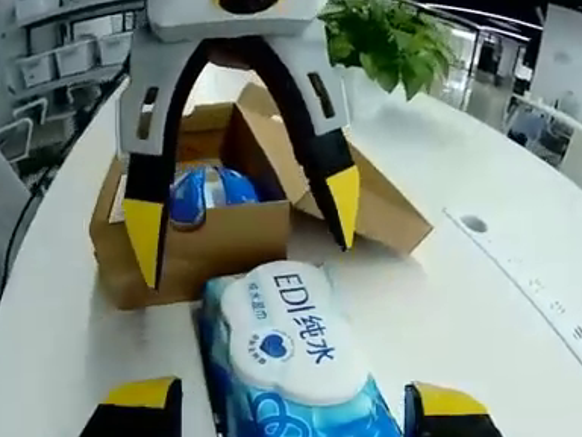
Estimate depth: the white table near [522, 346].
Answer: 23.3 centimeters
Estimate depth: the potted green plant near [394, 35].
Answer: 55.4 centimeters
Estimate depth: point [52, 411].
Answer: 15.6 centimeters
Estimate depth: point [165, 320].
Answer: 24.4 centimeters
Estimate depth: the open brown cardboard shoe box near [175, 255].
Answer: 23.0 centimeters
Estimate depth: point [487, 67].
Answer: 472.9 centimeters
